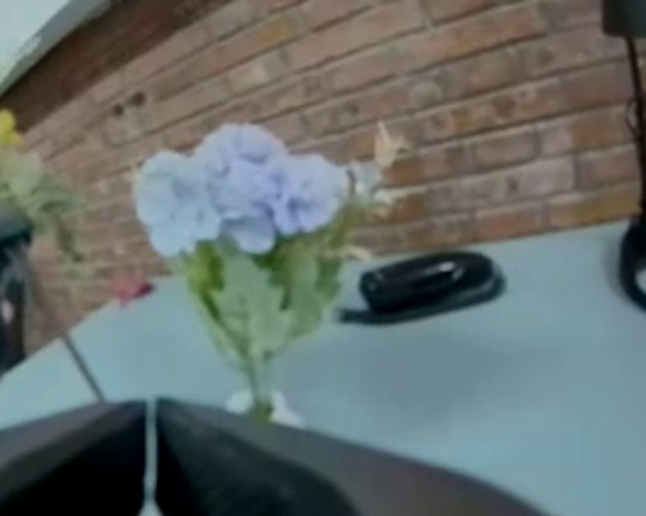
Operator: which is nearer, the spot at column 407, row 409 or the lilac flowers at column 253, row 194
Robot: lilac flowers at column 253, row 194
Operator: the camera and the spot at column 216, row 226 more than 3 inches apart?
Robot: yes
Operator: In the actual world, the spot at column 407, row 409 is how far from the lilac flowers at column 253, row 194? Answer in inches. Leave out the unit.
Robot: 11.7
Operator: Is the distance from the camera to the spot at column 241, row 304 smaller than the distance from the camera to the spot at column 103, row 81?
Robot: yes
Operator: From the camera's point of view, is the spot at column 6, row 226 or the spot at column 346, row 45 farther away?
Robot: spot at column 346, row 45
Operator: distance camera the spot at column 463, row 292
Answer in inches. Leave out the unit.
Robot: 20.7
